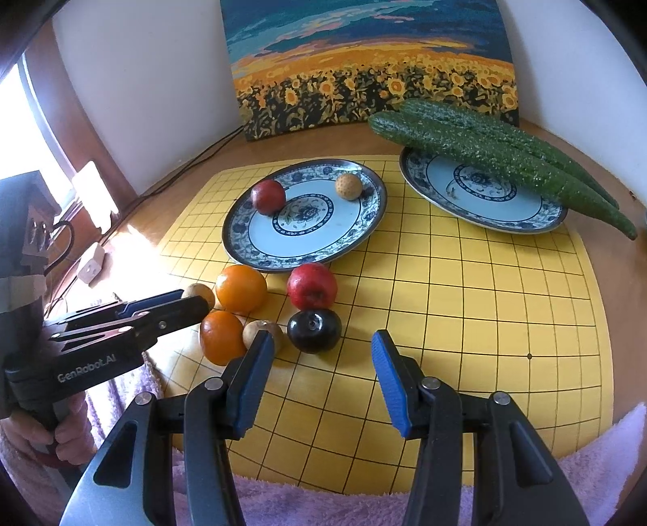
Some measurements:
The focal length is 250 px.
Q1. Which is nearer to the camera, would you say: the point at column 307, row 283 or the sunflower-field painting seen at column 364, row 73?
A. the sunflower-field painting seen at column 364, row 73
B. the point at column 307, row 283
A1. B

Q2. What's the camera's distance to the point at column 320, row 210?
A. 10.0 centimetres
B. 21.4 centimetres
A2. B

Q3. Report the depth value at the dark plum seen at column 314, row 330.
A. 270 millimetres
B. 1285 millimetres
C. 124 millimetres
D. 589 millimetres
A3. C

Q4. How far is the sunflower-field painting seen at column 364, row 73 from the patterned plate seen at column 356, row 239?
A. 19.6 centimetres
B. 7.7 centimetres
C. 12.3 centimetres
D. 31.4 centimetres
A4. D

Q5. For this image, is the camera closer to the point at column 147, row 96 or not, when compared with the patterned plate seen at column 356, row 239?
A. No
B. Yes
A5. A

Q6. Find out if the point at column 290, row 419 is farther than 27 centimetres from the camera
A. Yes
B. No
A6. B

